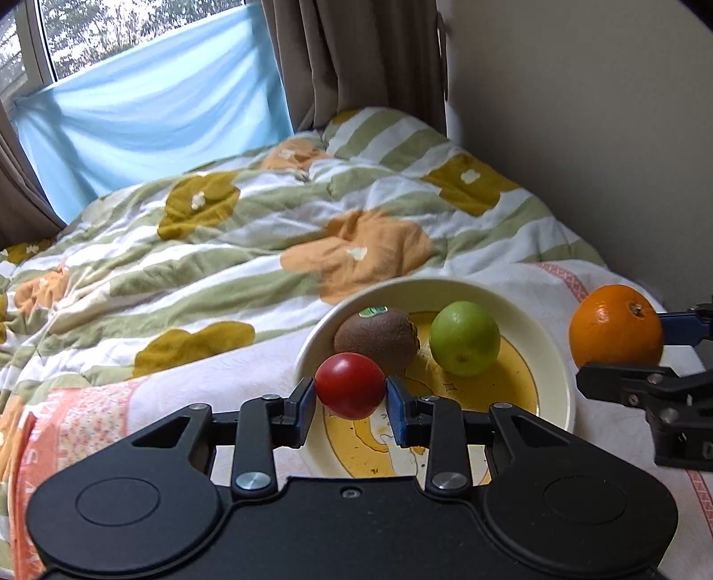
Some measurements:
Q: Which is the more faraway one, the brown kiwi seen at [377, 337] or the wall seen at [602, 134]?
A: The wall
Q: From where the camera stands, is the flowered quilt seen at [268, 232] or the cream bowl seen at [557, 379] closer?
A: The cream bowl
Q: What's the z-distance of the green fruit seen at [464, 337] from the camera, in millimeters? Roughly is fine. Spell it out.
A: Two hundred thirteen millimetres
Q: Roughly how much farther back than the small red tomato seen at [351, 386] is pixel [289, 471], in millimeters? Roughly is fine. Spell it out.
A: Seventy-five millimetres
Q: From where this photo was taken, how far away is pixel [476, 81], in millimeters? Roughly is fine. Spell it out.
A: Eight hundred eighty-four millimetres
